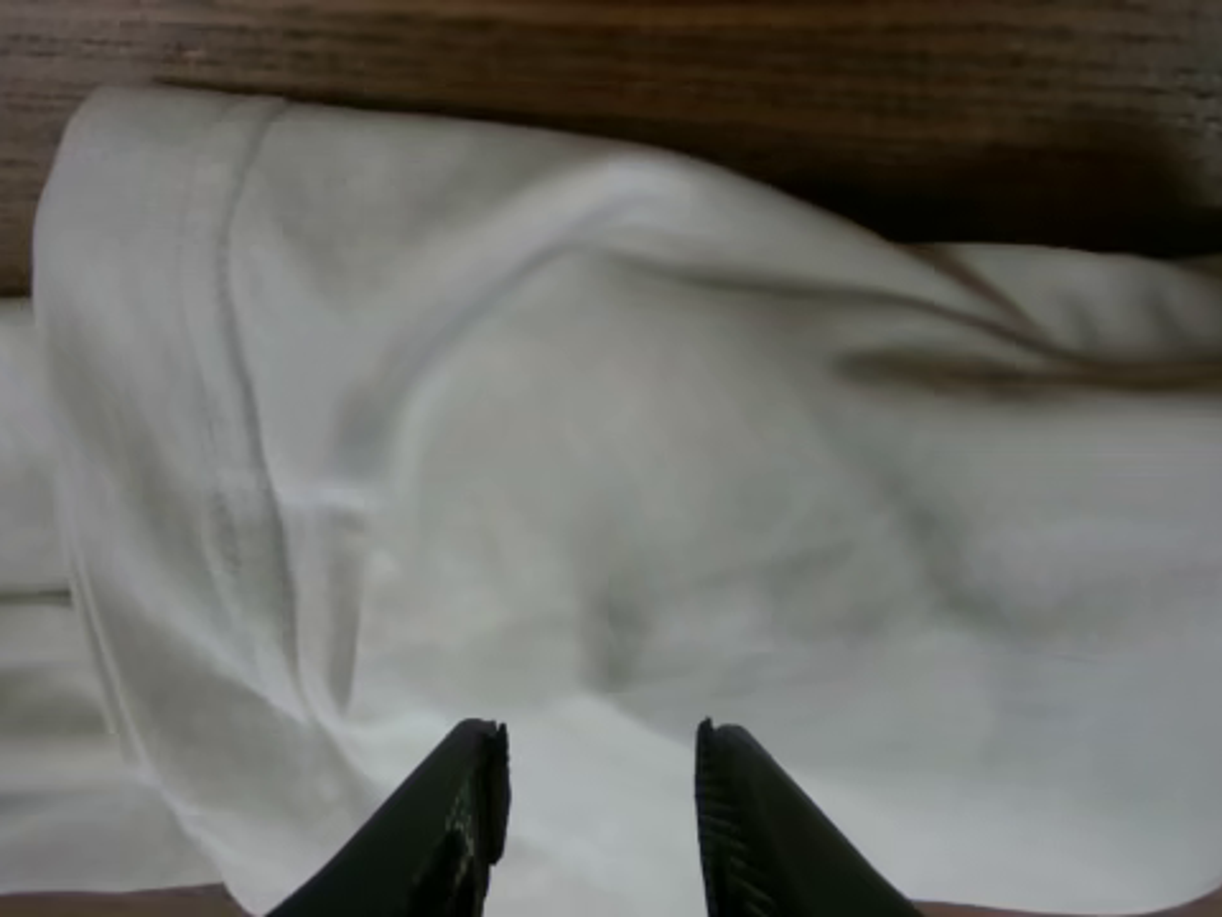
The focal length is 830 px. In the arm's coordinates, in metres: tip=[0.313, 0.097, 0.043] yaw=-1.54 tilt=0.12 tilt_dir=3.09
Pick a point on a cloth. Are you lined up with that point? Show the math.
Cloth: at (576, 454)
Spot straight below the gripper: (604, 525)
Offset right in the image ≈ -0.005 m
Offset up in the image ≈ 0.012 m
Image right, in the arm's axes = (cos(yaw), sin(yaw)) = (cos(-1.54), sin(-1.54)) = (0.031, -1.000)
Image up, in the arm's axes = (-sin(yaw), cos(yaw)) = (1.000, 0.031)
Move = offset right * image right + offset up * image up = -0.005 * (0.031, -1.000) + 0.012 * (1.000, 0.031) = (0.012, 0.005) m
New position = tip + move = (0.313, 0.097) + (0.012, 0.005) = (0.325, 0.102) m
Distance to move = sqrt(0.012^2 + 0.005^2) = 0.013 m
Lined up (within 0.02 m)? 0.013 < 0.02, so yes
